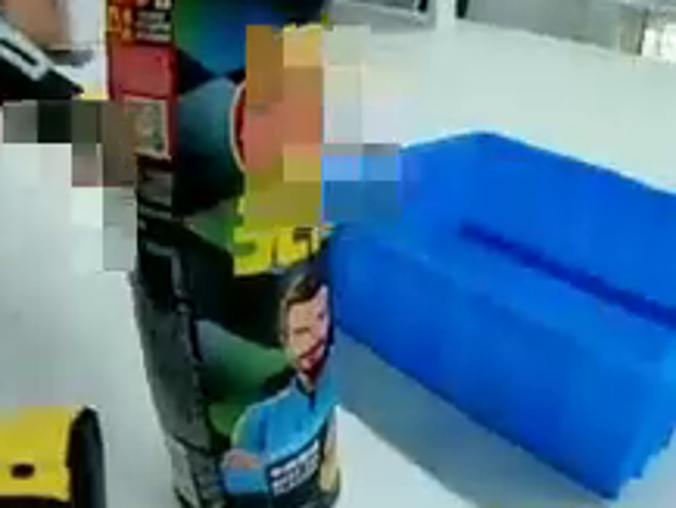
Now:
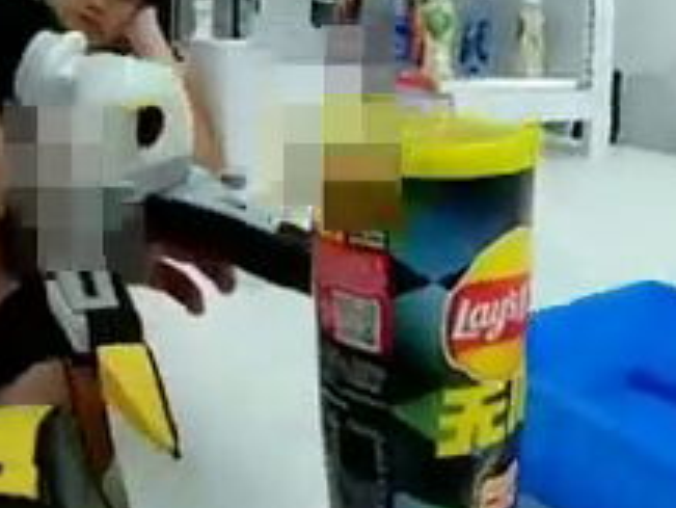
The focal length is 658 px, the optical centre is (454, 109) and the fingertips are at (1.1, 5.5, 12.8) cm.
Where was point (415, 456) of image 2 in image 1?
[212, 274]
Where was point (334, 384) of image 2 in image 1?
[137, 210]
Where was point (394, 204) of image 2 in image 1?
out of view
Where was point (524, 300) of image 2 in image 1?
[321, 104]
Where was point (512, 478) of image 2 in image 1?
[323, 305]
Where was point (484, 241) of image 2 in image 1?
[274, 29]
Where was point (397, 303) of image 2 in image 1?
[183, 102]
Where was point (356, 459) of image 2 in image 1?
[158, 288]
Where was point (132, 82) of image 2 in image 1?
out of view
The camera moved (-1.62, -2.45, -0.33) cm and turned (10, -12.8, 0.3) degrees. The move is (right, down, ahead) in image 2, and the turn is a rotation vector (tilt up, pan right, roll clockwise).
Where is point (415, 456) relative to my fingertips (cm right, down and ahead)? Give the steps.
Same point in image 1: (212, 274)
Lens distortion: too large to triangulate
Estimated depth ≈ 16.5 cm
Right of the camera ≈ -1.1 cm
Down from the camera ≈ 9.7 cm
Offset = (right, down, depth) - fingertips = (-1.1, 9.7, 16.5) - (1.1, 5.5, 12.8) = (-2.2, 4.2, 3.7) cm
Between the fingers? no
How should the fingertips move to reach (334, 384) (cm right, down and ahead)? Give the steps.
Same point in image 1: (137, 210)
Lens distortion: too large to triangulate
Estimated depth ≈ 17.4 cm
Right of the camera ≈ -3.4 cm
Down from the camera ≈ 7.9 cm
Offset = (right, down, depth) - fingertips = (-3.4, 7.9, 17.4) - (1.1, 5.5, 12.8) = (-4.5, 2.4, 4.6) cm
Between the fingers? no
